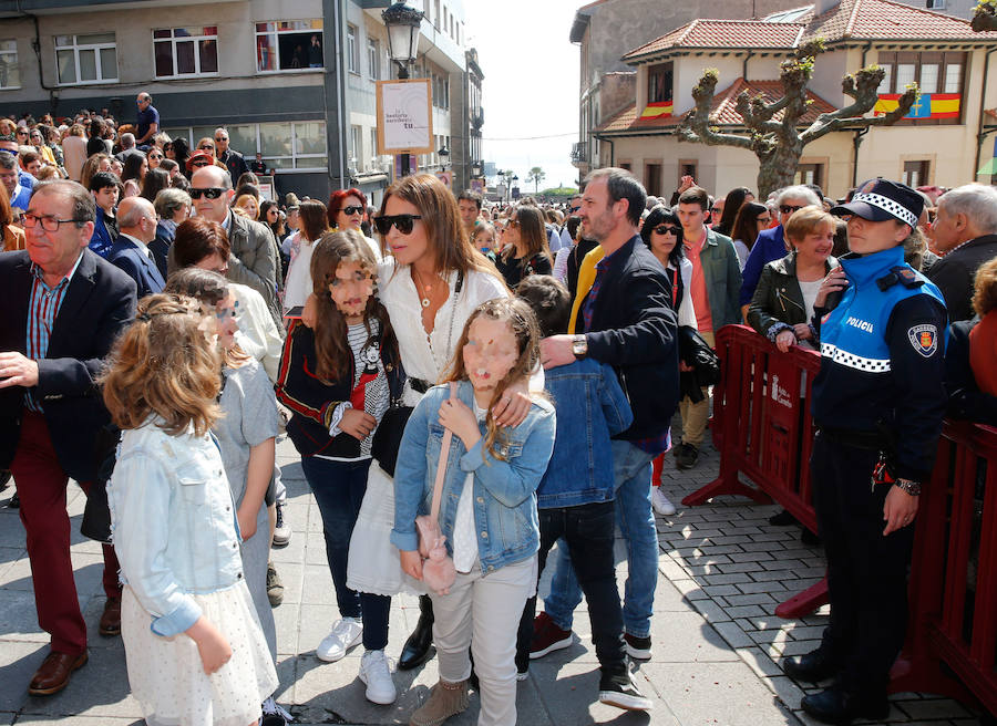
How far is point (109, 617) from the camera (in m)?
3.799
